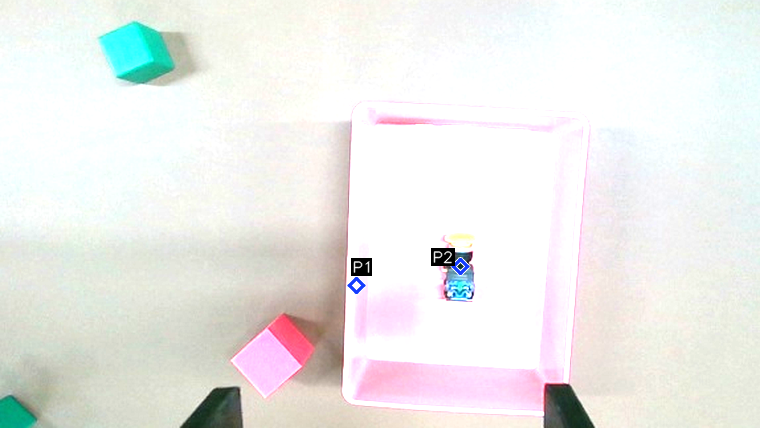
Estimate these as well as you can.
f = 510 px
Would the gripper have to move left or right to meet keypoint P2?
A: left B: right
B

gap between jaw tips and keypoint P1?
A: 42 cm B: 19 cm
A

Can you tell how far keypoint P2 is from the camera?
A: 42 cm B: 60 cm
B

